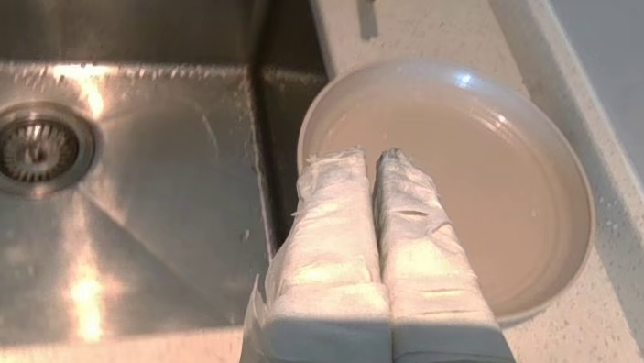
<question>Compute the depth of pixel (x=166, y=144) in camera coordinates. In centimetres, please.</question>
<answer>64.5 cm</answer>
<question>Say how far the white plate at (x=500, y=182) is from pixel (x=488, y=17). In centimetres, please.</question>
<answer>18.9 cm</answer>
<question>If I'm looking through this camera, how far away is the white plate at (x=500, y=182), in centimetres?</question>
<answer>41.4 cm</answer>
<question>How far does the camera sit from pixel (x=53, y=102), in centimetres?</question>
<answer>64.2 cm</answer>
